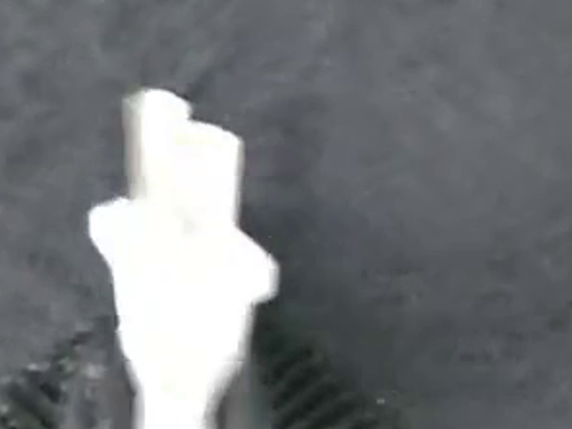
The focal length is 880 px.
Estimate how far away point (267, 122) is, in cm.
10.6
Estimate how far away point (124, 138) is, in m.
0.11
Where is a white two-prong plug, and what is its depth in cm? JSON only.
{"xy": [178, 281], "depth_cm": 10.9}
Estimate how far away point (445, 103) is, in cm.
10.4
